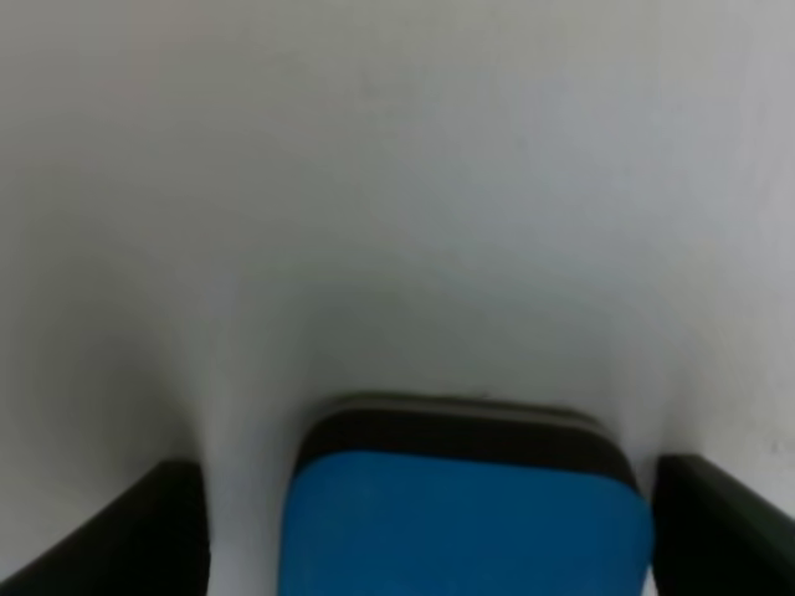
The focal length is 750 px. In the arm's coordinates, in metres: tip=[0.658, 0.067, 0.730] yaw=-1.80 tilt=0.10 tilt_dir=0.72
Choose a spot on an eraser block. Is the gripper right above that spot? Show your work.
Eraser block: pixel (462, 519)
Spot straight below the gripper: (424, 485)
Offset right in the picture ≈ 0.006 m
Offset up in the picture ≈ 0.010 m, ignoring height (the point only appears below the landing spot because of the viewpoint)
Picture right, in the arm's axes = (cos(yaw), sin(yaw)) = (cos(-1.80), sin(-1.80)) = (-0.227, -0.974)
Picture up, in the arm's axes = (-sin(yaw), cos(yaw)) = (0.974, -0.227)
Move = offset right × picture right + offset up × picture up = 0.006 × (-0.227, -0.974) + 0.010 × (0.974, -0.227) = (0.008, -0.008) m
Goal = tip + move = (0.658, 0.067) + (0.008, -0.008) = (0.666, 0.059) m
Length of the move = √(0.008² + (-0.008)²) = 0.011 m
Lined up (within 0.02 m)? 0.011 < 0.02, so yes
